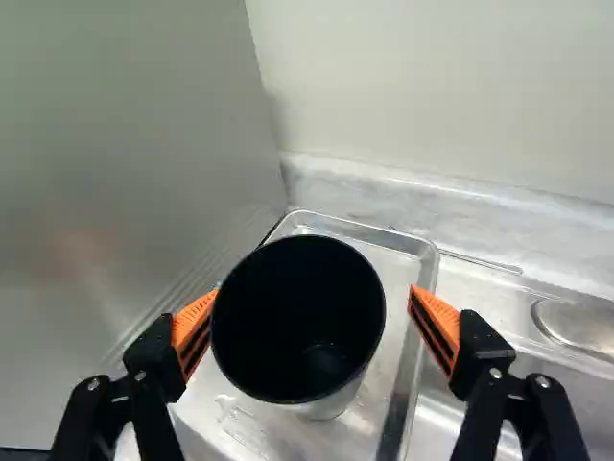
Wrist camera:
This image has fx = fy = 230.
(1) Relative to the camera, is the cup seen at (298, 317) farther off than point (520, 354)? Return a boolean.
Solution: False
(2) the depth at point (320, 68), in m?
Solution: 0.282 metres
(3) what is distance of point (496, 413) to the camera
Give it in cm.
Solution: 8.8 centimetres
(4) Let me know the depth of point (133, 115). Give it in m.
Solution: 0.151 metres
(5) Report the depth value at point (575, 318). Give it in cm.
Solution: 25.2 centimetres
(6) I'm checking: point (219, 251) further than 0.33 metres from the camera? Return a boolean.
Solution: False
